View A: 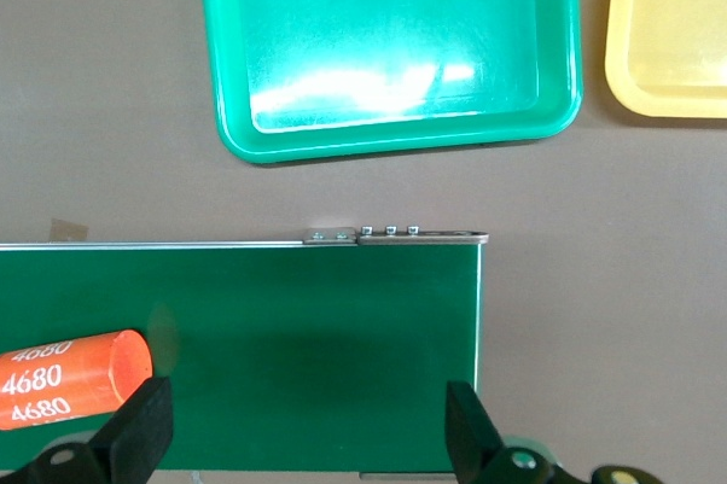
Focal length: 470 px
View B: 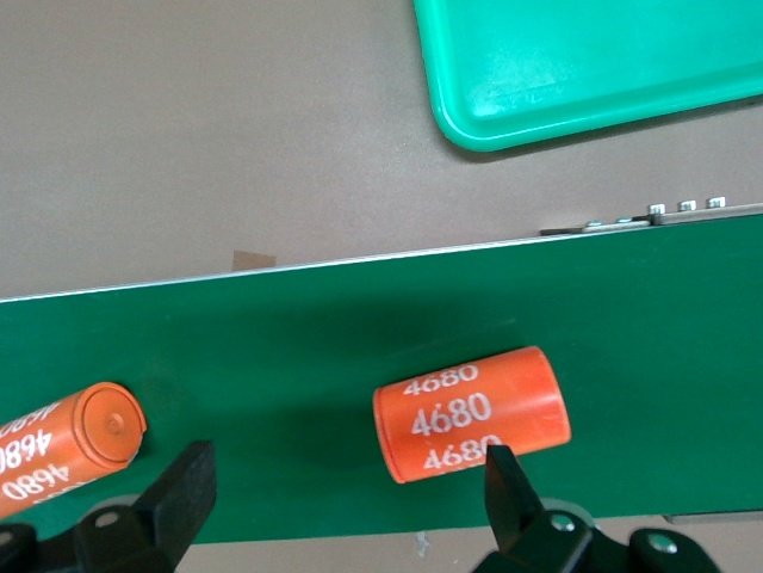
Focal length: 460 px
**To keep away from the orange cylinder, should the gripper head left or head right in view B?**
Right.

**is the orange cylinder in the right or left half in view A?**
Left.

